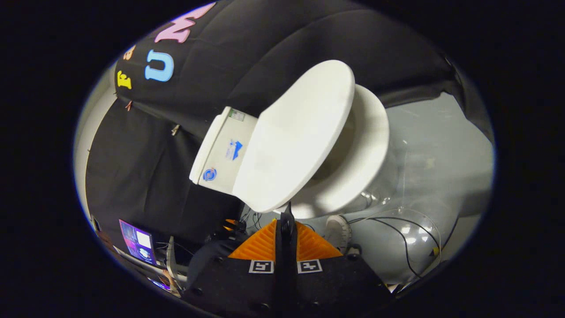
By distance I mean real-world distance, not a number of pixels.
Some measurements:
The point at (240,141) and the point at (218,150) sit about 3.9 in from each other.
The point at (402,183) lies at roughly 13.7 in from the camera.
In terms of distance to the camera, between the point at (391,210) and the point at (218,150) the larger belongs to the point at (218,150).
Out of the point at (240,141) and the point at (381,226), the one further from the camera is the point at (240,141).
